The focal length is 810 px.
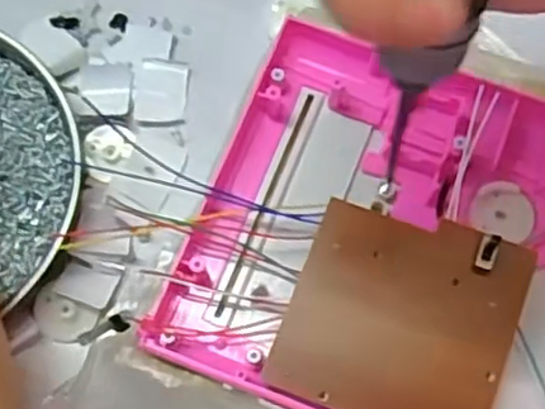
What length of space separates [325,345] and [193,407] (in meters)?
0.048

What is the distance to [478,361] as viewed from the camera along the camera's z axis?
0.261 metres

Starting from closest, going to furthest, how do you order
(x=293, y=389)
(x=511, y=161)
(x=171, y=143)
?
(x=293, y=389) → (x=511, y=161) → (x=171, y=143)

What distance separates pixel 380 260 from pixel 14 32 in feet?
0.614

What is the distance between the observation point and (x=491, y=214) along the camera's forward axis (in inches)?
11.47

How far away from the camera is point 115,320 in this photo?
26.7 cm

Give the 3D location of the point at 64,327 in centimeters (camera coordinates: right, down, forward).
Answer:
(-7.7, 4.6, 30.0)

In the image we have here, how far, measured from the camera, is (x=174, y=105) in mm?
336

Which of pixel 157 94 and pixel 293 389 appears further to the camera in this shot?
pixel 157 94

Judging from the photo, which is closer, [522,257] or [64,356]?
[522,257]

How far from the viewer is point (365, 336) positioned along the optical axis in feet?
0.869

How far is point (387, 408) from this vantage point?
258 millimetres

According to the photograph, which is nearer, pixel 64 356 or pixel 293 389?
pixel 293 389

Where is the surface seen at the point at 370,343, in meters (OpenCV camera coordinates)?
(0.032, 0.045, 0.264)

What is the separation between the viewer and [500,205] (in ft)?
0.962

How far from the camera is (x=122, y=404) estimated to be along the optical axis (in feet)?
0.890

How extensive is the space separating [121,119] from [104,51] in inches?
1.42

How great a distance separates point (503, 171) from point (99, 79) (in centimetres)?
16.4

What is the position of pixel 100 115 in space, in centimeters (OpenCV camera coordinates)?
(-6.9, -3.6, 32.8)

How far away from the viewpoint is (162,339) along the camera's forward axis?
0.265 m

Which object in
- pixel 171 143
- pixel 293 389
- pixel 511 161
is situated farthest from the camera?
pixel 171 143

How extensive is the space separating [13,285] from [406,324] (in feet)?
0.473

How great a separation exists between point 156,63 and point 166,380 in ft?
0.454
